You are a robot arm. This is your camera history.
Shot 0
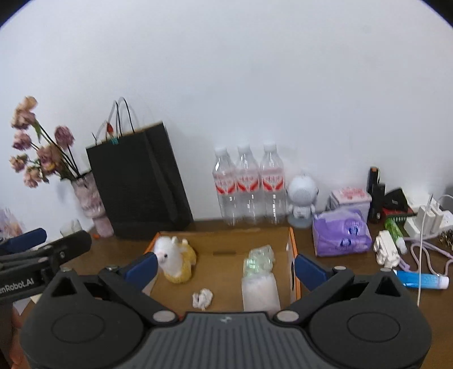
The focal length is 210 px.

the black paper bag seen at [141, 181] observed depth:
515 millimetres.
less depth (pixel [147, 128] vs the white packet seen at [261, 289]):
The white packet seen at [261, 289].
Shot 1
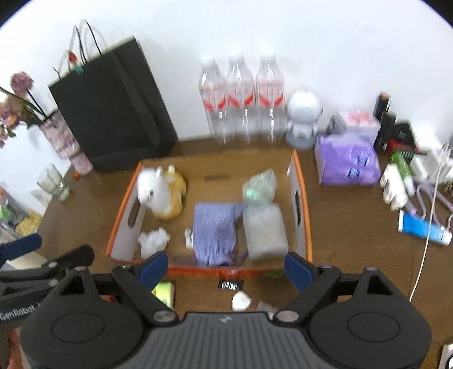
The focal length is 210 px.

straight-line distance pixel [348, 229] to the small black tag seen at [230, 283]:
231 millimetres.
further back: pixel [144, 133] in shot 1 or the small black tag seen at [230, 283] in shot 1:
Pixel [144, 133] in shot 1.
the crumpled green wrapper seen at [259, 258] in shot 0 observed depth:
394 millimetres.
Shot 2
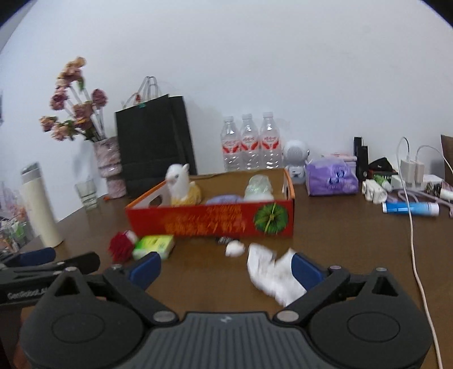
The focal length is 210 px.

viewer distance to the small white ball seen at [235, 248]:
325 millimetres.
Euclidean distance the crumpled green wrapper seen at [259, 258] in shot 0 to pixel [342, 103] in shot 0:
423 millimetres.
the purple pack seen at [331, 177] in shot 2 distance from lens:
476 millimetres.
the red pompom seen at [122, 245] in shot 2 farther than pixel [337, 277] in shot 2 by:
257 millimetres.
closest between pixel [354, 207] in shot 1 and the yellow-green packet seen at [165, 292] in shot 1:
The yellow-green packet seen at [165, 292] in shot 1.
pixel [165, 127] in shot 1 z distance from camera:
507 millimetres.
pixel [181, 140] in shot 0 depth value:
558 millimetres.
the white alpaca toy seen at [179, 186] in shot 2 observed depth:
467 millimetres.
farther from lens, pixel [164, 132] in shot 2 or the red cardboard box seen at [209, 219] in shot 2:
Pixel [164, 132] in shot 2.
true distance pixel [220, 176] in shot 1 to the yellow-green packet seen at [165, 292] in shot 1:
259 millimetres.
